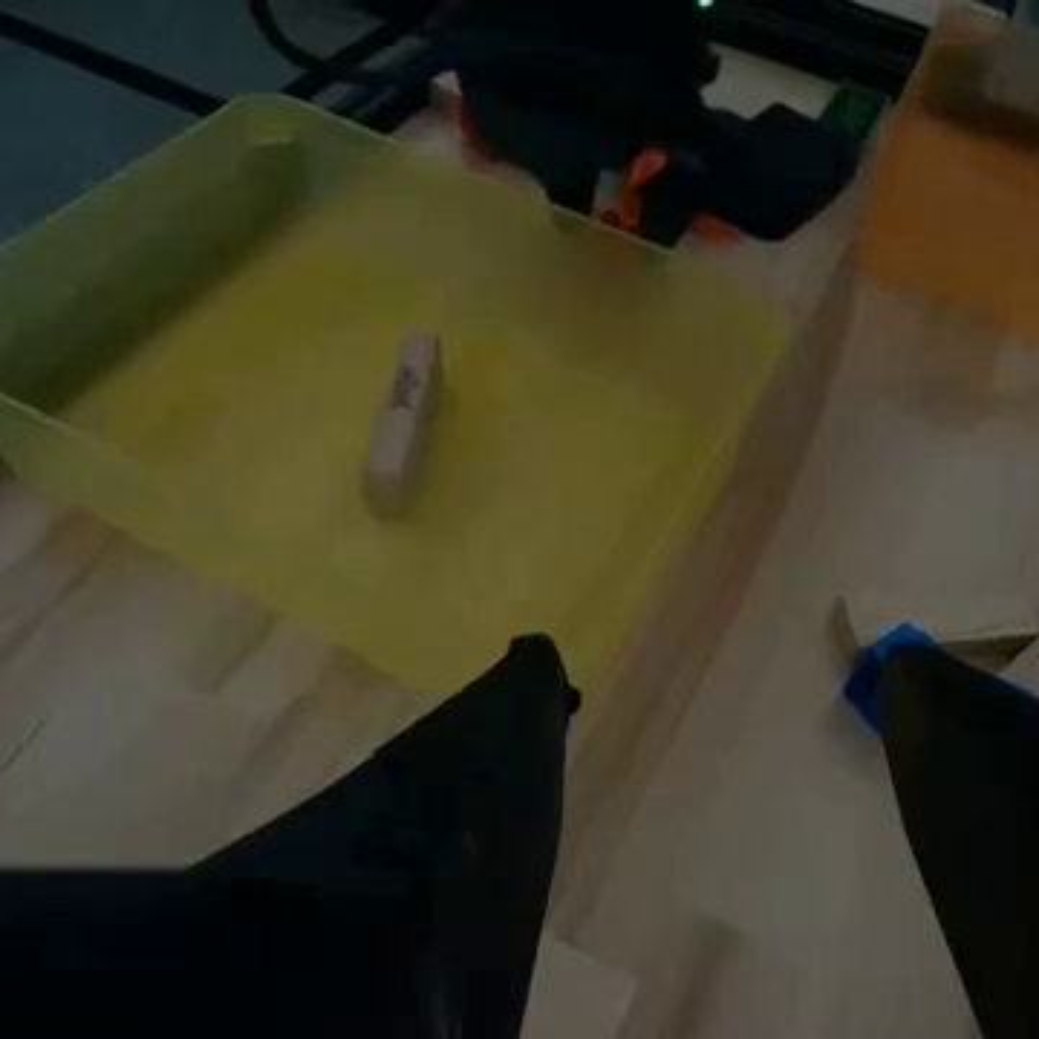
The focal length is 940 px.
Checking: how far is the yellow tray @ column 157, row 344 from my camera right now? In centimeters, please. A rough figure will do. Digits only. 39
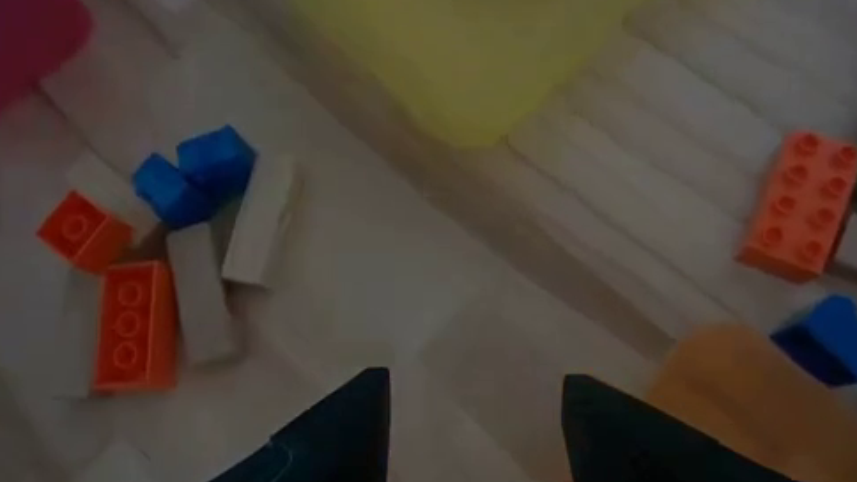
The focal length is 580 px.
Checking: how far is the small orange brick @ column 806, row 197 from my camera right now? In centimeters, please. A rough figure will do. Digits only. 26
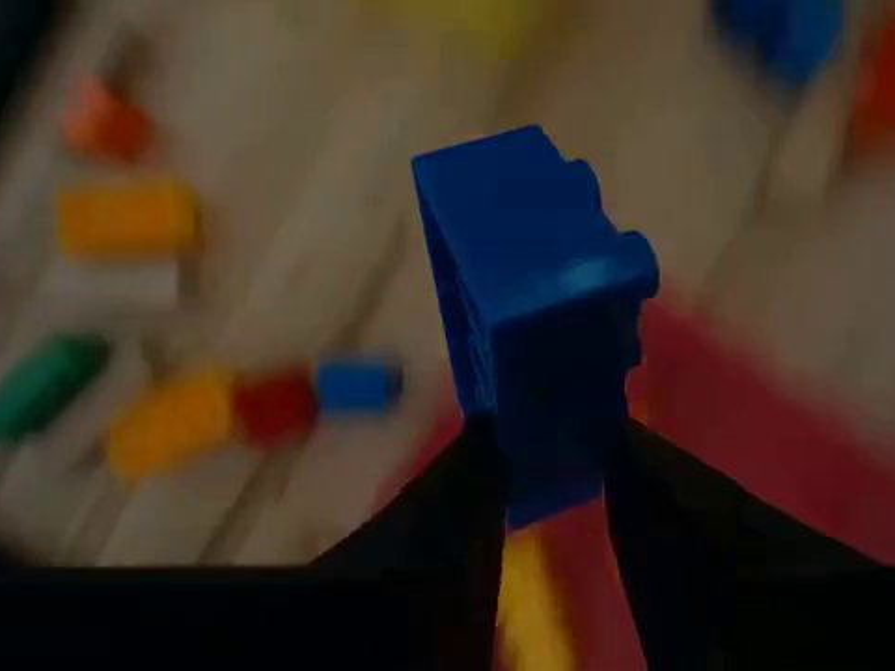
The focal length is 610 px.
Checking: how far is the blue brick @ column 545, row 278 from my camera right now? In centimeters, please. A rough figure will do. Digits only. 7
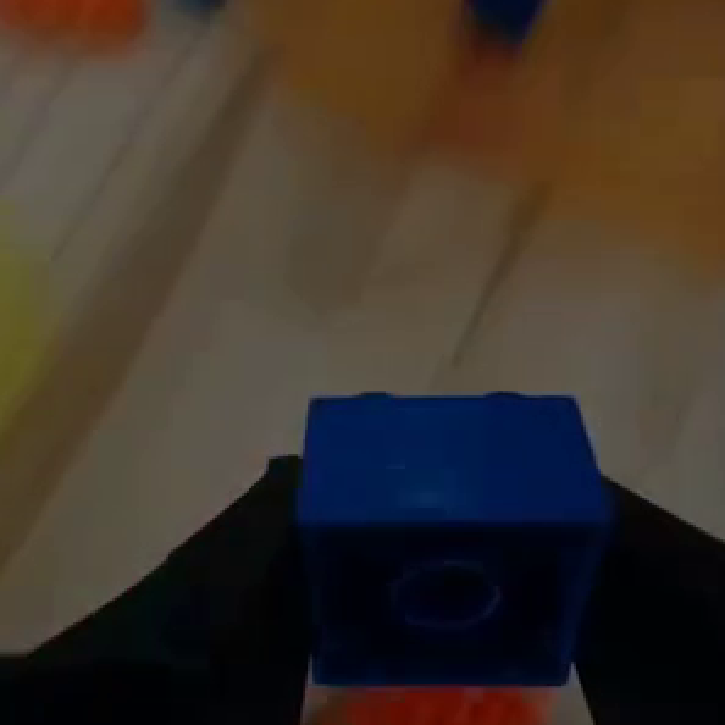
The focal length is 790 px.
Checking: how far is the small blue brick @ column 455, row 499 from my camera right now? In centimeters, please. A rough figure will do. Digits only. 8
